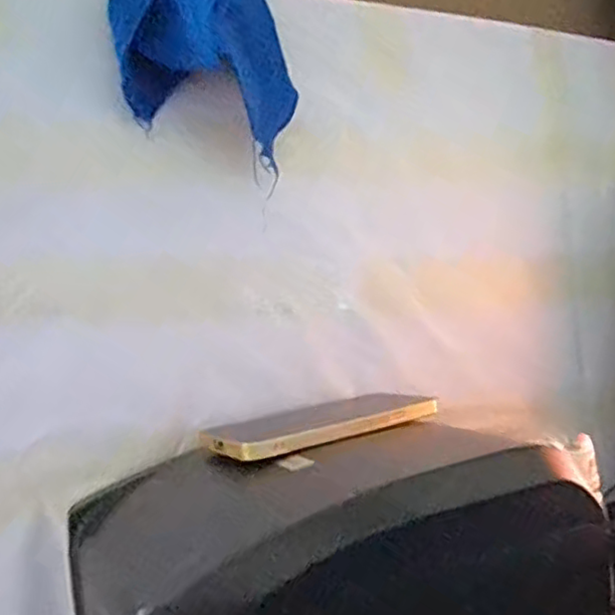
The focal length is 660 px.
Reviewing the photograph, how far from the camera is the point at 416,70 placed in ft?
2.00

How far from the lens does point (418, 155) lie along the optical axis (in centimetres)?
62.8

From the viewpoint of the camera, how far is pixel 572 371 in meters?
0.69

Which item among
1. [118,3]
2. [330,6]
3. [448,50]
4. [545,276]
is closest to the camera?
[118,3]

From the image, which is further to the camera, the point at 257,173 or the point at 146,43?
the point at 257,173

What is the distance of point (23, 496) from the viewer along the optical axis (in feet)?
1.45

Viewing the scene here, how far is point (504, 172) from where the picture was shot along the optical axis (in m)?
0.66

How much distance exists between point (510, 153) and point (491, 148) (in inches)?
0.86

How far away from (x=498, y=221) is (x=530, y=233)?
3.8 centimetres

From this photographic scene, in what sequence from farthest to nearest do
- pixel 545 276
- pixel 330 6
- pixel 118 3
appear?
pixel 545 276 > pixel 330 6 > pixel 118 3

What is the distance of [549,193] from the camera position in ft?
2.21

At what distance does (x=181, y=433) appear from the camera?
1.593 ft

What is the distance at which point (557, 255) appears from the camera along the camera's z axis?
0.68 m

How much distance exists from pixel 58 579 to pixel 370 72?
0.47 m

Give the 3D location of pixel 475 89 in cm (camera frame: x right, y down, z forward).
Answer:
(16.1, -20.8, 63.2)

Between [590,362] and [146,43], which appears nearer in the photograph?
[146,43]

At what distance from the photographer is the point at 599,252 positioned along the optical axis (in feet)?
2.25

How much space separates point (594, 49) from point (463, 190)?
0.685 ft

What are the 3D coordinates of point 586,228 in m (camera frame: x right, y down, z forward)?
(0.290, -0.082, 0.684)

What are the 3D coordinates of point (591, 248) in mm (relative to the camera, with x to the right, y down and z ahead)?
(296, -61, 687)

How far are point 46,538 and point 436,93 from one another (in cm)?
49.7

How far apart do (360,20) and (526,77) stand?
182 mm
